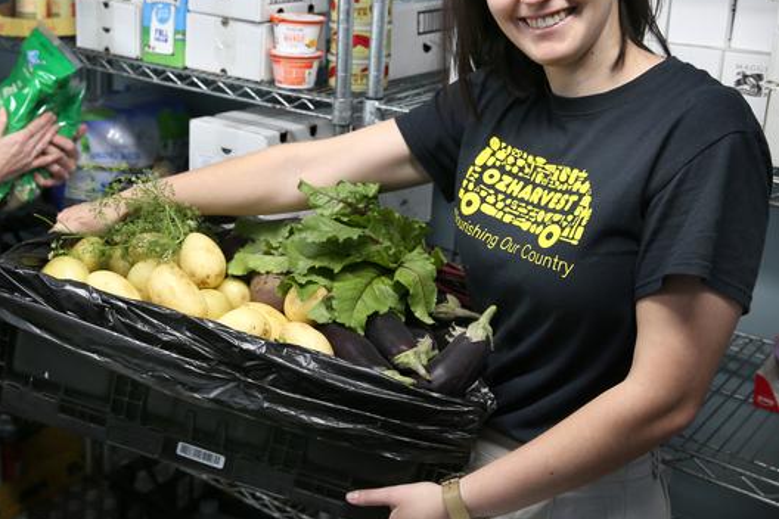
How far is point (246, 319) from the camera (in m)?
1.33
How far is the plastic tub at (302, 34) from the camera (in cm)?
201.0
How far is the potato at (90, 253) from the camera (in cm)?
148.6
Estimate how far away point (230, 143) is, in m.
2.11
